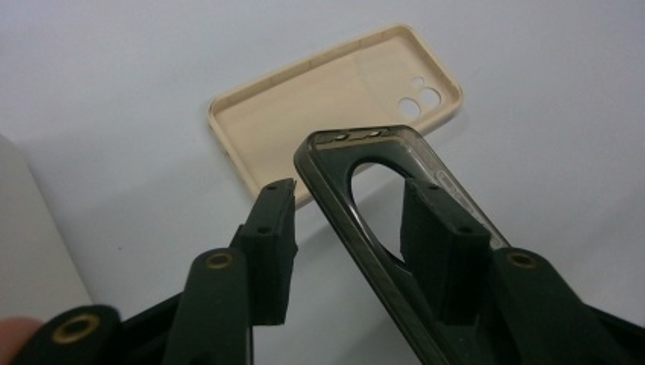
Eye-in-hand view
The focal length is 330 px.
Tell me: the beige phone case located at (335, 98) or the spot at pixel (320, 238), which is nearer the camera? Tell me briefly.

Looks like the spot at pixel (320, 238).

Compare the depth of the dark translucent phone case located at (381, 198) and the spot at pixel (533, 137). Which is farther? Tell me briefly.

The spot at pixel (533, 137) is deeper.

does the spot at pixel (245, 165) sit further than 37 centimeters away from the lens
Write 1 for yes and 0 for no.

0

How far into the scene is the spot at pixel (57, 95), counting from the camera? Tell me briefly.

The spot at pixel (57, 95) sits about 19.2 centimeters away.

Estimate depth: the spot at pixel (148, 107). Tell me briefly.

Close to 20.1 centimeters.

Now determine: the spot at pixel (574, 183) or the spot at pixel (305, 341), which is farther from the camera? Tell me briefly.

the spot at pixel (574, 183)

